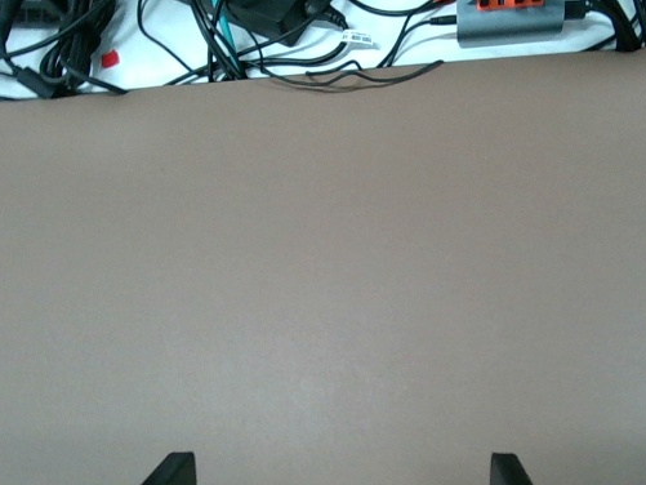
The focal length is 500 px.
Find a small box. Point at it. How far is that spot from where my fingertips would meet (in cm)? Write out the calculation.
Where the fingertips would meet: pixel (343, 483), depth ≈ 16.4 cm
Small box: pixel (507, 10), depth ≈ 43.8 cm
Forward = object depth - fingertip depth = 43.8 - 16.4 = 27.4 cm
Right of the fingertips ≈ 12.7 cm
Down from the fingertips ≈ -31.3 cm
Total distance = √(forward² + right² + down²) = √(27.4² + 12.7² + (-31.3)²) = 43.5 cm
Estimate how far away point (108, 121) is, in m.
0.509
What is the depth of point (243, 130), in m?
0.478
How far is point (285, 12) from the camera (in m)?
0.474
